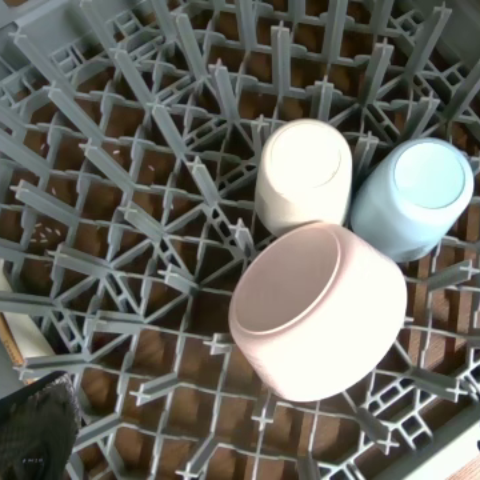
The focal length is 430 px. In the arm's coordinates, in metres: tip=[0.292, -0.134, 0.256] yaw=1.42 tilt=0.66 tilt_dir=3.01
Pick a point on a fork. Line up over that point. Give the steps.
Fork: at (34, 346)
Going straight down, the gripper lands at: (284, 364)
Gap right in the image ≈ -0.194 m
Gap up in the image ≈ 0.007 m
Image right, in the arm's axes = (cos(yaw), sin(yaw)) = (cos(1.42), sin(1.42)) = (0.150, 0.989)
Image up, in the arm's axes = (-sin(yaw), cos(yaw)) = (-0.989, 0.150)
Move = gap right × image right + gap up × image up = -0.194 × (0.150, 0.989) + 0.007 × (-0.989, 0.150) = (-0.036, -0.191) m
New position = tip + move = (0.292, -0.134) + (-0.036, -0.191) = (0.256, -0.325) m
Distance to move = √((-0.036)² + (-0.191)²) = 0.194 m
Lined up before the move (within 0.02 m)? 0.194 ≥ 0.02, so no
